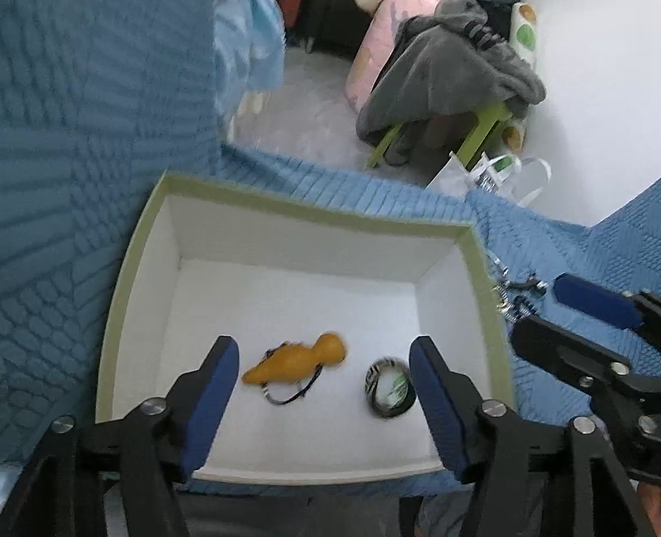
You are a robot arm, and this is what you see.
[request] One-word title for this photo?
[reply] Trinkets
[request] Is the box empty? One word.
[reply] No
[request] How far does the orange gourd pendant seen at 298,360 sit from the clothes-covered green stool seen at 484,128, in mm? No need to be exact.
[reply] 766 mm.
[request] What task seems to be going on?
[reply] Sorting small accessories with a box
